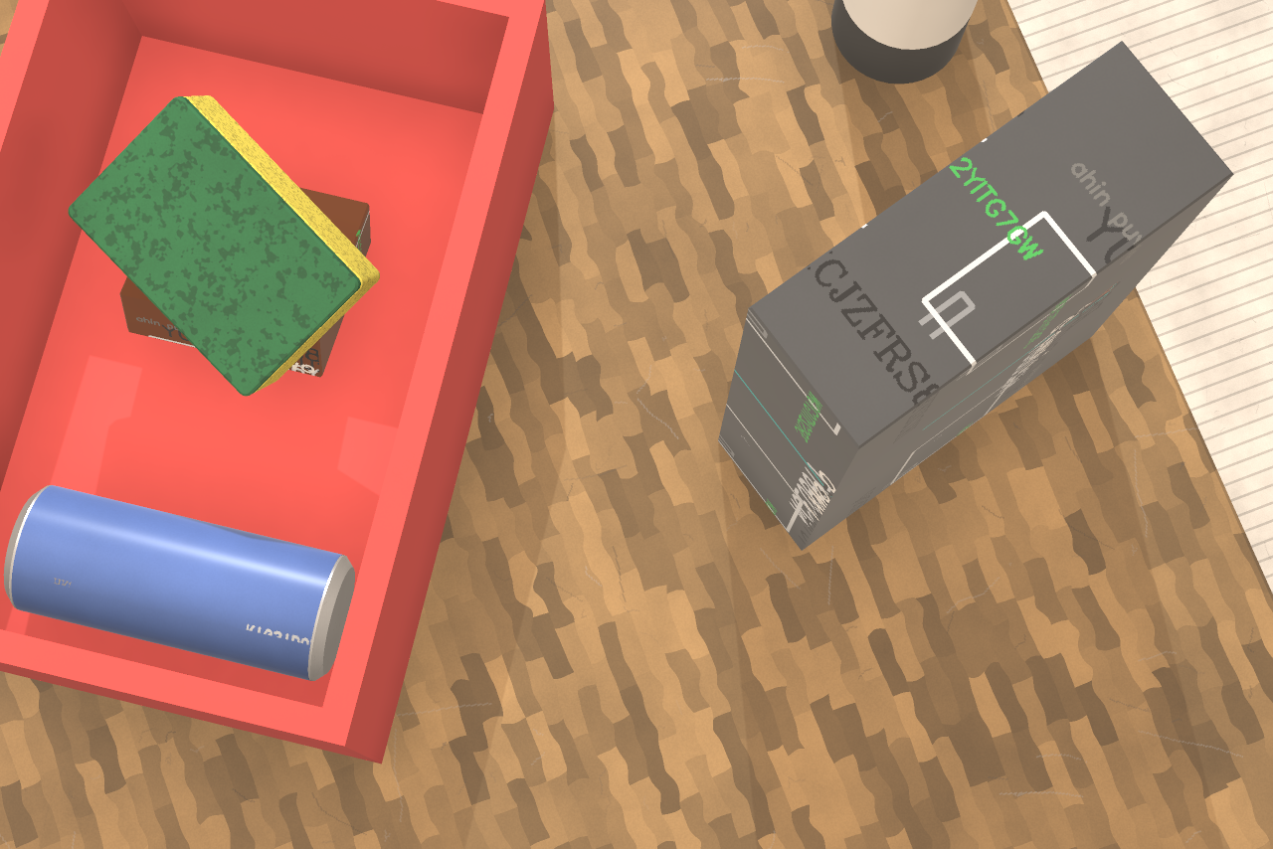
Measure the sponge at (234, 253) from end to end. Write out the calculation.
Physical size: about 10.5 cm
Edges: (129, 144), (318, 340)
Size in the image = sqrt((318 - 129)^2 + (340 - 144)^2) = 272 px
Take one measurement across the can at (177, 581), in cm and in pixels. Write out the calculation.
Physical size: about 5.2 cm
Edges: (162, 644), (192, 519)
Size in the image = sqrt((192 - 162)^2 + (644 - 519)^2) = 129 px
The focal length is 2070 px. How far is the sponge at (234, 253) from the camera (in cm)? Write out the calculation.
Depth = focal length * physical size / size in the image = 2070 * 10.5 / 272 = 79.9 cm
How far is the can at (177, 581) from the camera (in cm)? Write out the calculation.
Depth = focal length * physical size / size in the image = 2070 * 5.2 / 129 = 83.4 cm
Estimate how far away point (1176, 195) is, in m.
0.696
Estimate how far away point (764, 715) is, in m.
0.872
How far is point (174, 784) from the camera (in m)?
0.864
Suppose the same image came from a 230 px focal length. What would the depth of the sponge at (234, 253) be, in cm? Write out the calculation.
Depth = focal length * physical size / size in the image = 230 * 10.5 / 272 = 8.9 cm
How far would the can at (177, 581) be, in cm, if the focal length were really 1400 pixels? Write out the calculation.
Depth = focal length * physical size / size in the image = 1400 * 5.2 / 129 = 56.4 cm
